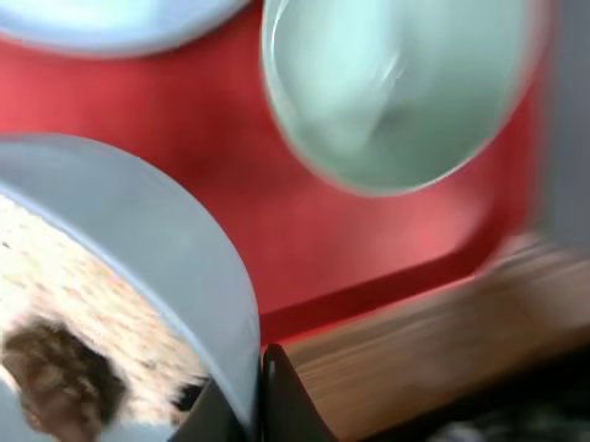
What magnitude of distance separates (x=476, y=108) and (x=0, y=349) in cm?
20.4

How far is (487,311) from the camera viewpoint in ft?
0.957

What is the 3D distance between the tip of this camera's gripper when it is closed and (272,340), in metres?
0.126

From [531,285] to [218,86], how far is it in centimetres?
25.8

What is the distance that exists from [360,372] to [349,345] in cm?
2.5

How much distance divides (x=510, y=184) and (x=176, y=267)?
23.4 cm

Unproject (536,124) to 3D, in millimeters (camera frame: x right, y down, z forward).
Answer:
(146, -59, 254)

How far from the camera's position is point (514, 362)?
0.319 meters

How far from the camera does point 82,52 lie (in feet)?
0.507

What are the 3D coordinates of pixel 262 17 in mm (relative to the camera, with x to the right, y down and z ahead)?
(-15, -91, 177)

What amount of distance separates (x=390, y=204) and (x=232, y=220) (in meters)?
0.092

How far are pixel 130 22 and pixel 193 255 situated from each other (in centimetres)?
12.1

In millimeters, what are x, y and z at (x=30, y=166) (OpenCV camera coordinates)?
(-48, -10, 68)

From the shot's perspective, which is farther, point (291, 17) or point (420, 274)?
point (420, 274)

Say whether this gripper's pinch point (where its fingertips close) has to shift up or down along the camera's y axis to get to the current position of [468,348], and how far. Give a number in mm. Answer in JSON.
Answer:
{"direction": "down", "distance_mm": 58}

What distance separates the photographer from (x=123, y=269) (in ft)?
0.198

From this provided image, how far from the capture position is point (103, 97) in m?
0.165

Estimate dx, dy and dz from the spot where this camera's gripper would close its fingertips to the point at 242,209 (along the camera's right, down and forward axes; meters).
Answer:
(-0.018, -0.040, 0.110)

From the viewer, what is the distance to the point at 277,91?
0.181 metres

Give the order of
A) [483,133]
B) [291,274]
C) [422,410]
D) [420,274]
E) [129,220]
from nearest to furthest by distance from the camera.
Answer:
[129,220] → [483,133] → [291,274] → [420,274] → [422,410]

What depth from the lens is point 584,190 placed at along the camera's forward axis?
0.245 meters

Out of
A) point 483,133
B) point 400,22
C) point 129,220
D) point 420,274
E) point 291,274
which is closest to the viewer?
point 129,220

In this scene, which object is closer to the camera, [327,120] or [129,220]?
[129,220]

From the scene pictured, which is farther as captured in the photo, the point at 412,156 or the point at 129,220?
the point at 412,156

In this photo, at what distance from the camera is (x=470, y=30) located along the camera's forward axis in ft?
0.601

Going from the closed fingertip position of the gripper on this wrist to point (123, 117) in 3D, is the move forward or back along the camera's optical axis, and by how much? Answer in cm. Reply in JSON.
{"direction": "forward", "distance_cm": 7.6}

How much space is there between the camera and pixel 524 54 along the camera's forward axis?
0.569ft
